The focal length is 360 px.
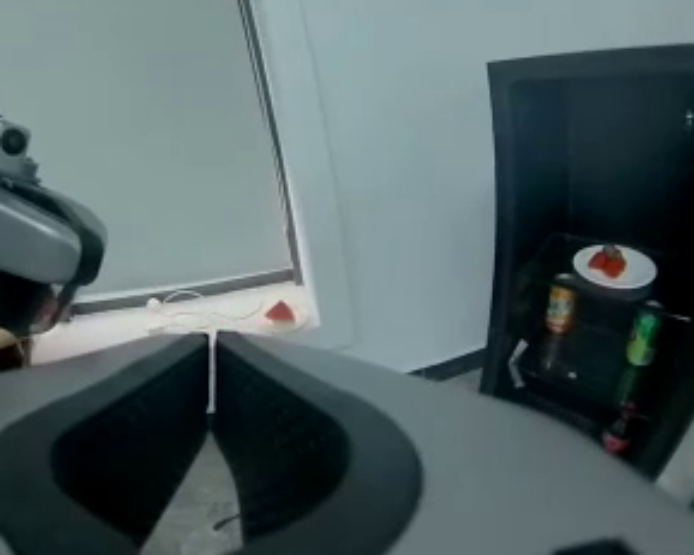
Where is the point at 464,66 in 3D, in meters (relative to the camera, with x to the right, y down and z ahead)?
(0.344, -0.527, 0.881)

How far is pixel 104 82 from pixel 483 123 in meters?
1.104

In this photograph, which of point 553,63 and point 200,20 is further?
point 200,20

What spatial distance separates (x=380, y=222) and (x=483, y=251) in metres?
0.379

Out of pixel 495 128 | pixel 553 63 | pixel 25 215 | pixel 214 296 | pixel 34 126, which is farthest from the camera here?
pixel 214 296

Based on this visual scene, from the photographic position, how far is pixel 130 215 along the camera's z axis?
3.250ft

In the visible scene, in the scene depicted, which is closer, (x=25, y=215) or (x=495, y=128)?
(x=25, y=215)

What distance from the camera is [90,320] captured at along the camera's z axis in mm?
1130

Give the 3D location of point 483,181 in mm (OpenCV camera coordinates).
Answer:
(404, -257, 1060)

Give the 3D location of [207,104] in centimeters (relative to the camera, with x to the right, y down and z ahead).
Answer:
(-38.2, -48.5, 89.6)

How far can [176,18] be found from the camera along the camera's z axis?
0.748 meters

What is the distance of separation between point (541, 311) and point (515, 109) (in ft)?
1.581

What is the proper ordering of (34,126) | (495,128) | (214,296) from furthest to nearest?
(214,296), (34,126), (495,128)

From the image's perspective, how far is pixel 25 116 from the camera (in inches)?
28.80

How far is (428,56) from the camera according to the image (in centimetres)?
83.9

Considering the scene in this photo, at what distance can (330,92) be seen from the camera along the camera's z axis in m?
0.805

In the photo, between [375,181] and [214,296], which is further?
[214,296]

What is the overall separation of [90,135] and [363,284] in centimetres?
93.2

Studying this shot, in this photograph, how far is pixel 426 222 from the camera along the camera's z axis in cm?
105.7

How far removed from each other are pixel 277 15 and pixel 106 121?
1.968 feet

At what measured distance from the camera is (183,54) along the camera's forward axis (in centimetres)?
80.4

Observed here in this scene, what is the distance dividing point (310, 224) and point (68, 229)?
2.758 feet

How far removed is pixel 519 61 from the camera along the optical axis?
49.4cm
